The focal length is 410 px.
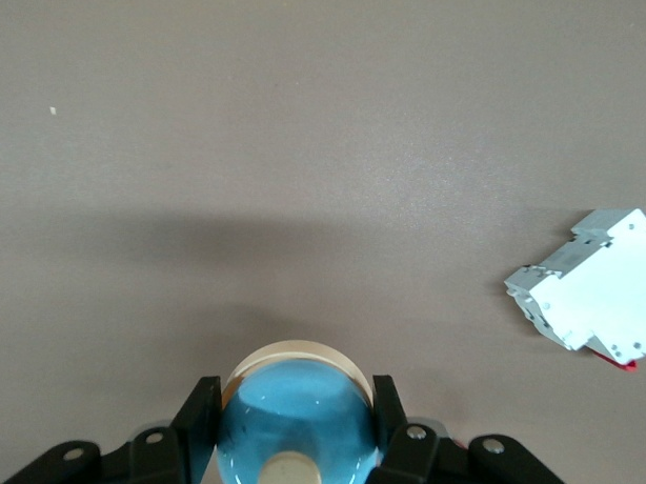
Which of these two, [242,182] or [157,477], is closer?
[157,477]

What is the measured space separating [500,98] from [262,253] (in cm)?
17.2

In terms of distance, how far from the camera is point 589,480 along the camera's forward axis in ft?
0.847

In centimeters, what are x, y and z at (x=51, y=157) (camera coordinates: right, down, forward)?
(-17.2, -5.4, 25.6)

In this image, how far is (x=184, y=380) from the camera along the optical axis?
0.861 ft

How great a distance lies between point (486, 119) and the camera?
245 mm

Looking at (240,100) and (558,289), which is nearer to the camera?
(558,289)

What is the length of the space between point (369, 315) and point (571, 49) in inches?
7.86

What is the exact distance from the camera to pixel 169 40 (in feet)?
0.816

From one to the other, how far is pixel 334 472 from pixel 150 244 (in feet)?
0.608

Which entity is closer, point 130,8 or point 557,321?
point 557,321

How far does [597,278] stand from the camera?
21.4 cm

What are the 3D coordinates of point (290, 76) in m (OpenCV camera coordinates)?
(-0.020, -0.101, 0.247)

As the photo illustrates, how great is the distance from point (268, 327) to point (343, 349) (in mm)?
49

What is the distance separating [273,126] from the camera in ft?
0.819

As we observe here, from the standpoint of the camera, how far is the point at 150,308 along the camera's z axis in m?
0.260

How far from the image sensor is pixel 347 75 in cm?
24.6

